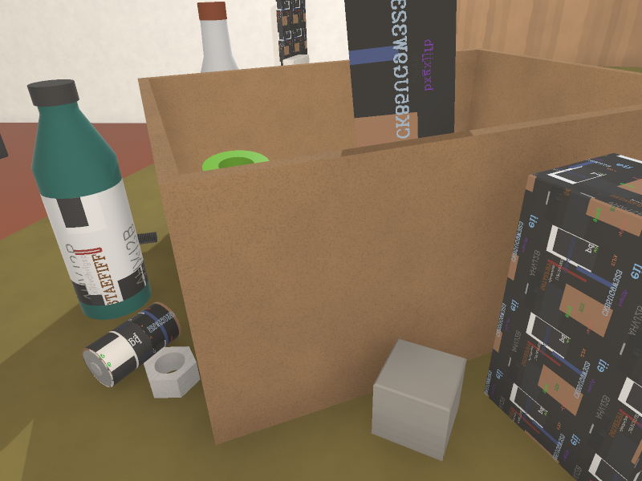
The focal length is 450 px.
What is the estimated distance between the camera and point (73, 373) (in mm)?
333

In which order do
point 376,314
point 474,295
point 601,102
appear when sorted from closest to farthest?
point 376,314
point 474,295
point 601,102

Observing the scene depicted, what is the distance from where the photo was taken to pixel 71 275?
0.37 meters

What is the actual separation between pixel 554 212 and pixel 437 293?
9.1 cm

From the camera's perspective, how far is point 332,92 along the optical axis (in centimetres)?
50.8

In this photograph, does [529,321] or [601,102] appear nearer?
[529,321]

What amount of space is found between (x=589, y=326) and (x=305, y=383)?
0.16 meters

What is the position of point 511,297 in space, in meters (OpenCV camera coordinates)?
(0.109, 0.032, 0.260)

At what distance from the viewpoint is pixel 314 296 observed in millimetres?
253

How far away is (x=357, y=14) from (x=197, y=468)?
279 mm

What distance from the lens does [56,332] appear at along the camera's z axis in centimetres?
37.4

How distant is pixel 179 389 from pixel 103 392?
5.7 centimetres

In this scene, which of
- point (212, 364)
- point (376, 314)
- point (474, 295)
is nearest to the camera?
point (212, 364)

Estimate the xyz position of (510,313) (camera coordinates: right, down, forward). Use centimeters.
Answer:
(11.0, 4.3, 26.4)

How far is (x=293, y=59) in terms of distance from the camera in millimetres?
2159

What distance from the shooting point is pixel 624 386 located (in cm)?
20.9

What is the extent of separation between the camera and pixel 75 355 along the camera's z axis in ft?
1.15

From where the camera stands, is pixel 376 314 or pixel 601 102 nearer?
pixel 376 314

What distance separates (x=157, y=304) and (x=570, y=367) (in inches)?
10.99

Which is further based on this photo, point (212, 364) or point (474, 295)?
point (474, 295)

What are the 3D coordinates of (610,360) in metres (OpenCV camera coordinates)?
(0.135, 0.056, 0.213)

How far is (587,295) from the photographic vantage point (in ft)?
0.71

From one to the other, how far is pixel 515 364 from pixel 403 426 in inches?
3.02
